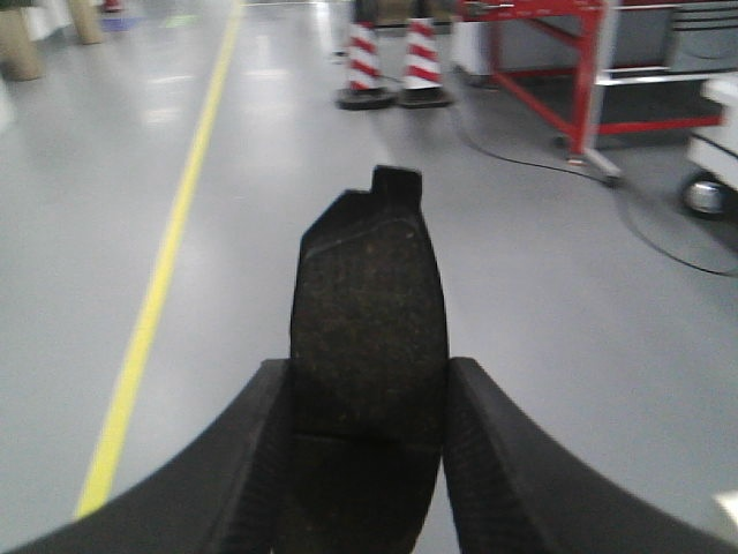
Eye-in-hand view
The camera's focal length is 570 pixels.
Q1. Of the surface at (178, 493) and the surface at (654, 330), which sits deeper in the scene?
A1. The more distant is the surface at (654, 330).

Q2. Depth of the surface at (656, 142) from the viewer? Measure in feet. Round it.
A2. Looks like 10 feet.

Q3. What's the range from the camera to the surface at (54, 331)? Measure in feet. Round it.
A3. Maybe 6 feet.

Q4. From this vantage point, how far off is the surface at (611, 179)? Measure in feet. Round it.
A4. That's 9 feet.

